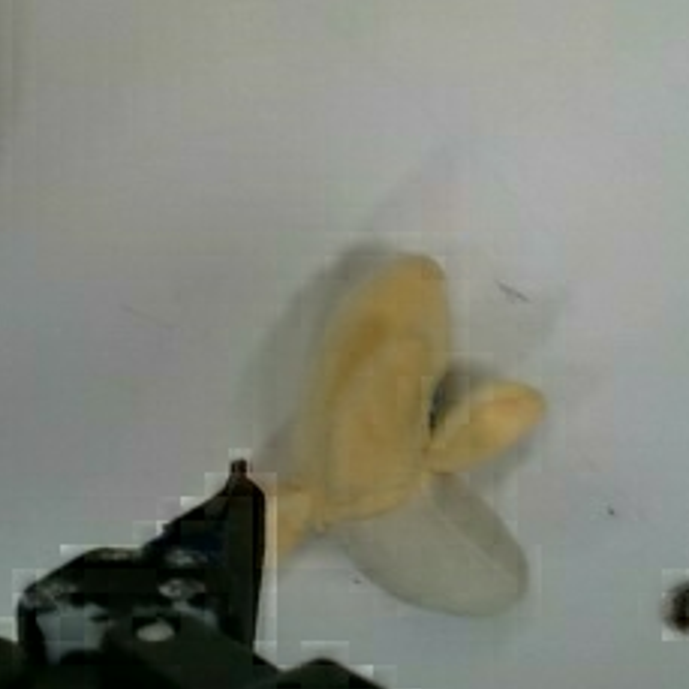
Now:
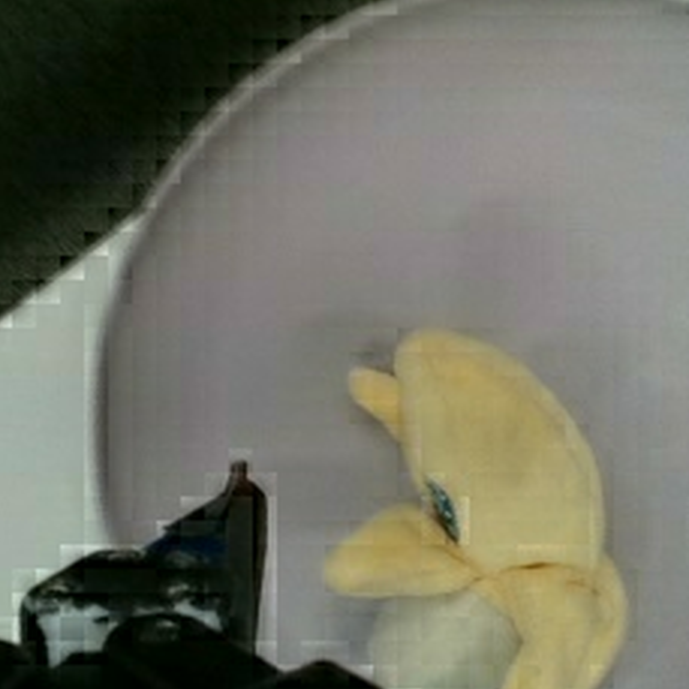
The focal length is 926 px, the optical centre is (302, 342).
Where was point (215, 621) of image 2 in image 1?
on the gripper
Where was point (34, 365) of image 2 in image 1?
out of view
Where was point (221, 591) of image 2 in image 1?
on the gripper
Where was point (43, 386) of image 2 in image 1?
out of view
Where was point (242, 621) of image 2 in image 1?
on the gripper
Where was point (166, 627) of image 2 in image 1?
on the gripper
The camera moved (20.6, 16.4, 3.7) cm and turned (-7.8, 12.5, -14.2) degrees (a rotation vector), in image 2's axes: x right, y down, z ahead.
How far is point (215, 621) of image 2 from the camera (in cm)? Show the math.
Match in image 1: it moves with the camera, so can't triangulate
Depth by eye ≈ 10.8 cm
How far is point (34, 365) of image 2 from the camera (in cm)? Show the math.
Match in image 1: out of view, so can't triangulate
Depth by eye ≈ 25.5 cm
